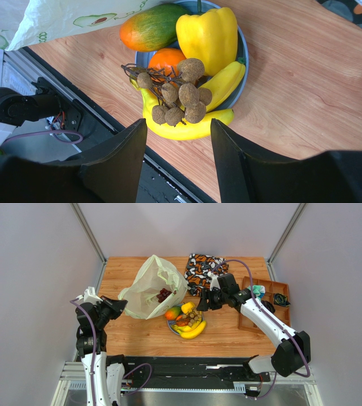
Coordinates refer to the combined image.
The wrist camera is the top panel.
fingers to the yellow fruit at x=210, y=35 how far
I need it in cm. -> 12.4 centimetres.
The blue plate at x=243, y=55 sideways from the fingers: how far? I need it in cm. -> Right by 9.4 centimetres.
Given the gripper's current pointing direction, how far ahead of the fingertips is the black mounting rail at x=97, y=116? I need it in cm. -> 18.4 centimetres.
